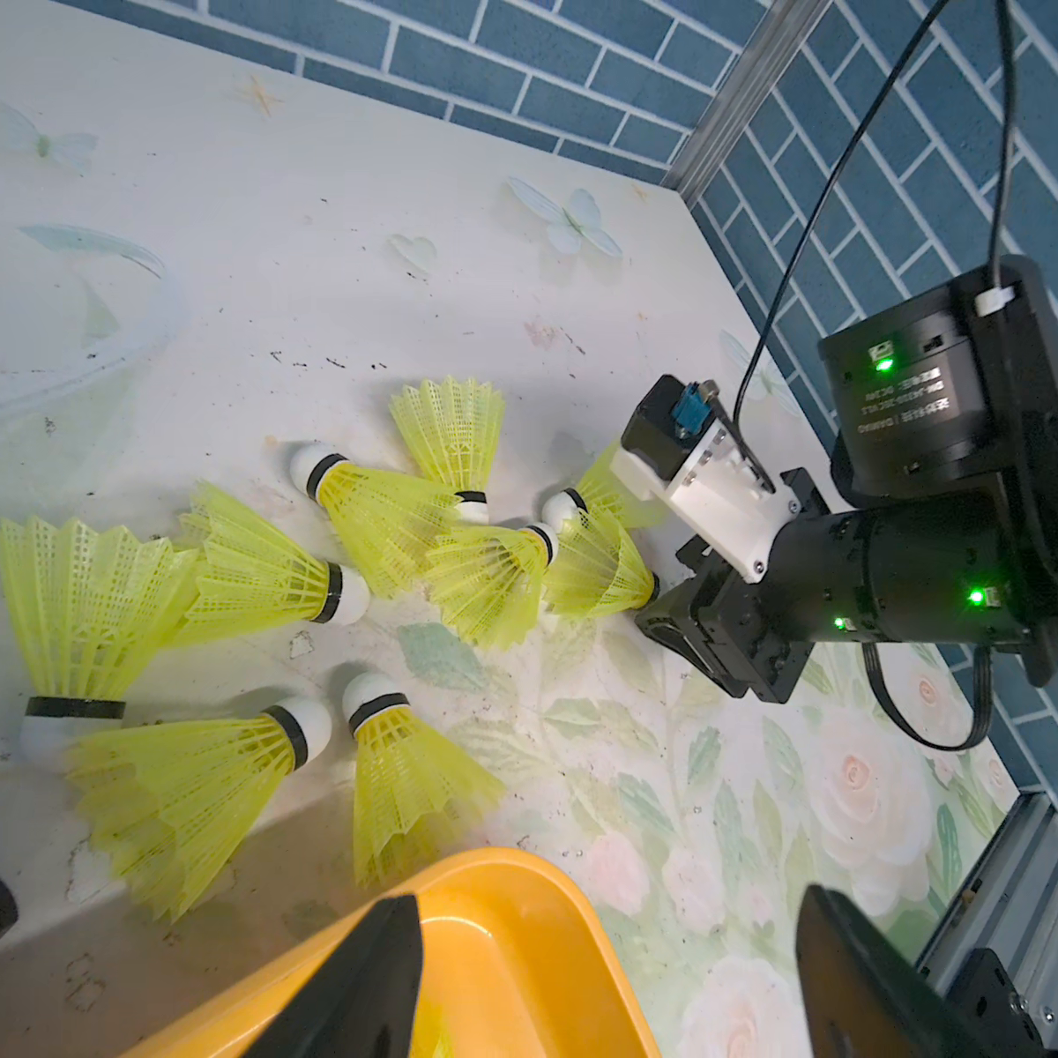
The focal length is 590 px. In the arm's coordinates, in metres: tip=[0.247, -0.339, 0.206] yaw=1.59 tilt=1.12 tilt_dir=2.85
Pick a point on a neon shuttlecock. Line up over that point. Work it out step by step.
Neon shuttlecock: pixel (177, 784)
Going straight down, the gripper lands at: (340, 940)
Offset right in the picture ≈ -0.068 m
Offset up in the picture ≈ 0.037 m
Picture right, in the arm's axes = (cos(yaw), sin(yaw)) = (cos(1.59), sin(1.59)) = (-0.019, 1.000)
Picture up, in the arm's axes = (-sin(yaw), cos(yaw)) = (-1.000, -0.019)
Move = offset right × picture right + offset up × picture up = -0.068 × (-0.019, 1.000) + 0.037 × (-1.000, -0.019) = (-0.036, -0.069) m
Goal = tip + move = (0.247, -0.339) + (-0.036, -0.069) = (0.211, -0.408) m
Length of the move = √((-0.036)² + (-0.069)²) = 0.078 m
Lined up already (within 0.02 m)? 0.078 ≥ 0.02, so no
